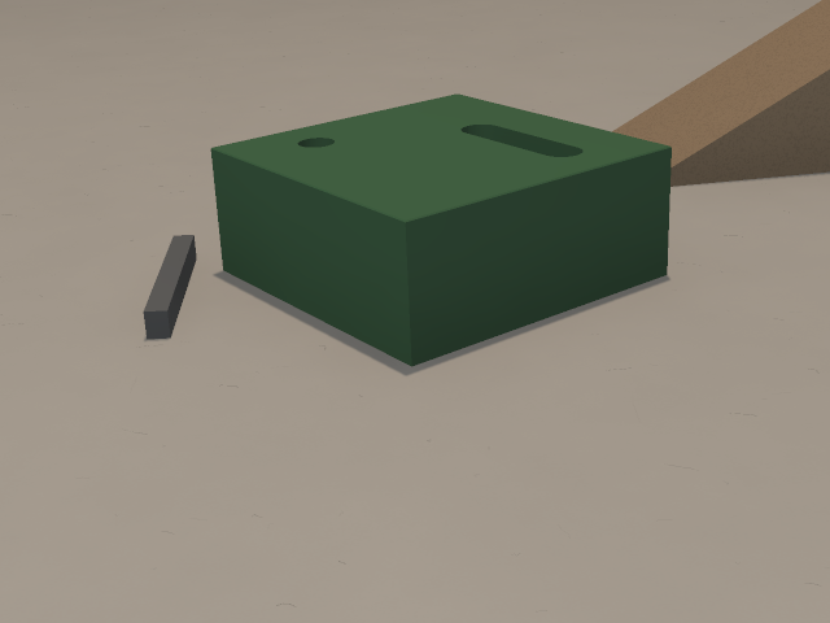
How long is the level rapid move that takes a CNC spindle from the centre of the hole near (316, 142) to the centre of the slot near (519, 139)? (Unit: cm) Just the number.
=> 8
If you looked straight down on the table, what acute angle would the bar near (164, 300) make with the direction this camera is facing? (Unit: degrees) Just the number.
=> 1
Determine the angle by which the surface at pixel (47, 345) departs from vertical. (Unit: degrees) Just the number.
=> 90
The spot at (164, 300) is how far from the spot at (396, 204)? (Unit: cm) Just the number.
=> 10
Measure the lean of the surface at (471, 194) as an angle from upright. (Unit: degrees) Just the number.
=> 89
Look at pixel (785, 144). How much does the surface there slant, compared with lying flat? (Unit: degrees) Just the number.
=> 90
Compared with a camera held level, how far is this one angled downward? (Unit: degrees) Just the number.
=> 22
